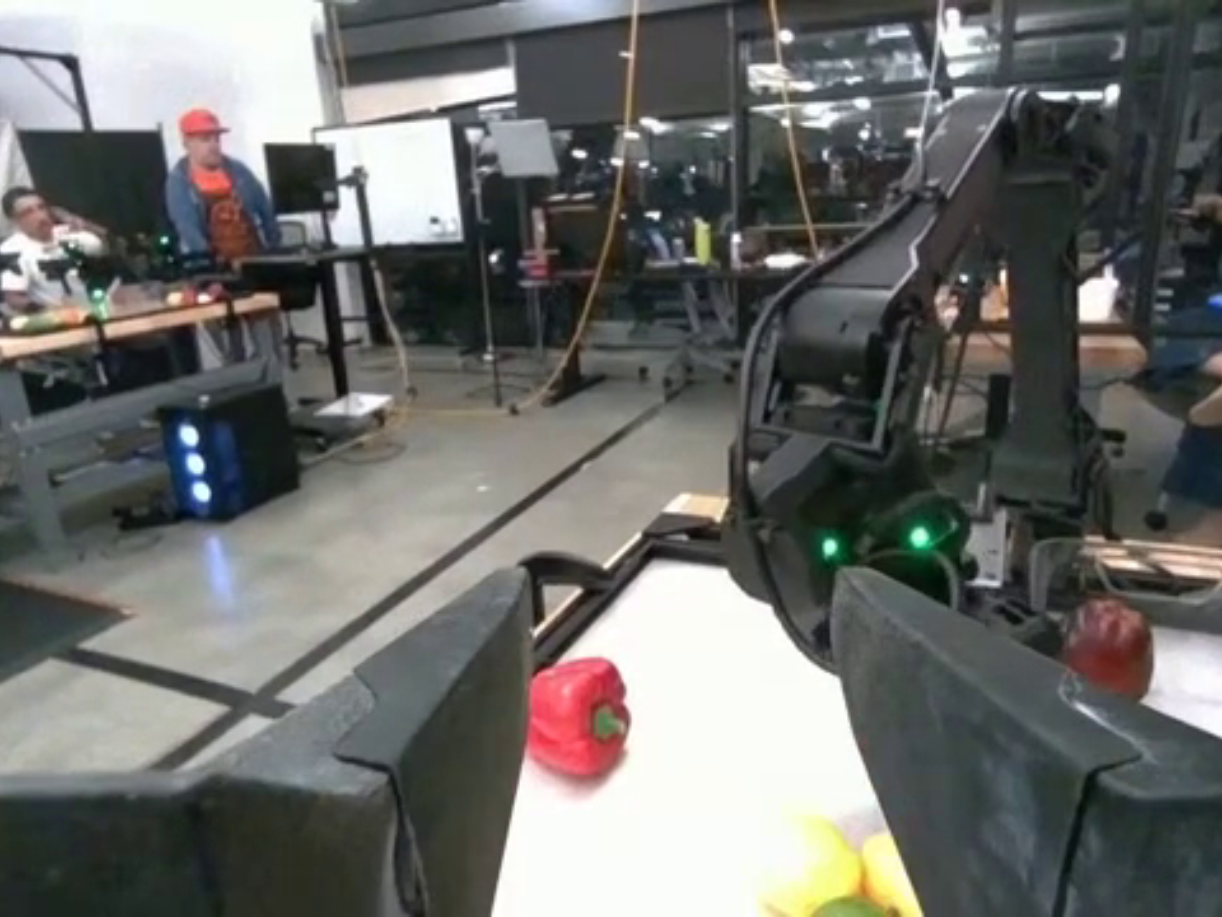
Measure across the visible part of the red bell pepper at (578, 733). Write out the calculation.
Actual size ~ 7.1 cm
Opposite edges: (577, 775), (582, 661)
Size in pixels = sqrt((582 - 577)**2 + (775 - 661)**2) = 114 px
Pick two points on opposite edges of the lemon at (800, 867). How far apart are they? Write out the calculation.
Actual size ~ 4.9 cm
Opposite edges: (762, 867), (859, 867)
Size in pixels = 859 - 762 = 97 px
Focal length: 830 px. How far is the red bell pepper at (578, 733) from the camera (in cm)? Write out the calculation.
Distance = focal length * actual size / size in pixels = 830 * 7.1 / 114 = 51.7 cm
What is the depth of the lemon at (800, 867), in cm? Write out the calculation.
Distance = focal length * actual size / size in pixels = 830 * 4.9 / 97 = 41.9 cm
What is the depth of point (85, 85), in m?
3.957
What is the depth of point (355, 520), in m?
3.157
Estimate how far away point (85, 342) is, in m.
2.692
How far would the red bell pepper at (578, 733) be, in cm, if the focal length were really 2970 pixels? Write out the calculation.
Distance = focal length * actual size / size in pixels = 2970 * 7.1 / 114 = 185.0 cm
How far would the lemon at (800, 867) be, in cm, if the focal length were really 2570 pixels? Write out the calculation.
Distance = focal length * actual size / size in pixels = 2570 * 4.9 / 97 = 129.8 cm
